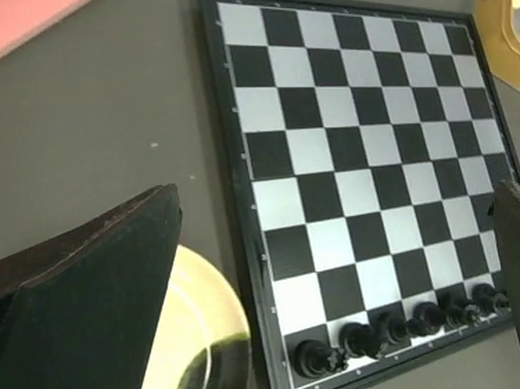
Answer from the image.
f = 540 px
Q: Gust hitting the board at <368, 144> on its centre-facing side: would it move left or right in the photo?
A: right
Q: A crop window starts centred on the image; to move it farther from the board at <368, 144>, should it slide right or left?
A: left
